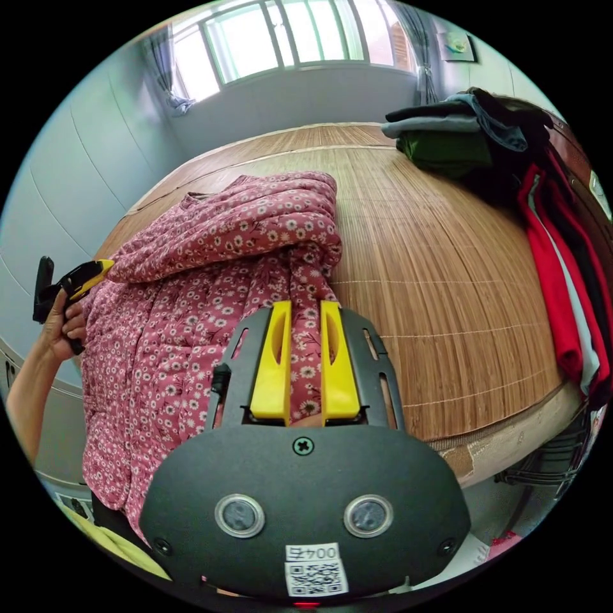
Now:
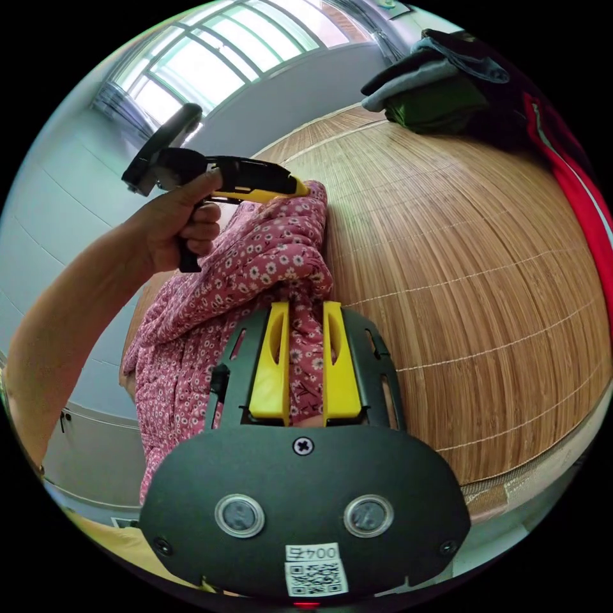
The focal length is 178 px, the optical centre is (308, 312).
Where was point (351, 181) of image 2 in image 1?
[353, 188]
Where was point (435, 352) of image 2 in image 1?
[407, 328]
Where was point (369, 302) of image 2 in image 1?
[357, 283]
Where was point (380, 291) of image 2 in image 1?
[367, 277]
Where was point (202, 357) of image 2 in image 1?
[182, 308]
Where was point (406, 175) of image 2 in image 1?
[400, 198]
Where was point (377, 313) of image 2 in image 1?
[363, 293]
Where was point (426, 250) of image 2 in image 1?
[405, 257]
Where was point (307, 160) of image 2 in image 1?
[314, 157]
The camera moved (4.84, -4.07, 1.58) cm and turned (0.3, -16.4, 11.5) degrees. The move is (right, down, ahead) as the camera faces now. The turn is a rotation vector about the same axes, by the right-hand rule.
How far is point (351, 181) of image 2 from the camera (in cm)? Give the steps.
Match in image 1: (353, 188)
Lens distortion: too large to triangulate
Depth ≈ 27.5 cm
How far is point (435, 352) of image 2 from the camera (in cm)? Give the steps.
Match in image 1: (407, 328)
Lens distortion: too large to triangulate
Depth ≈ 12.1 cm
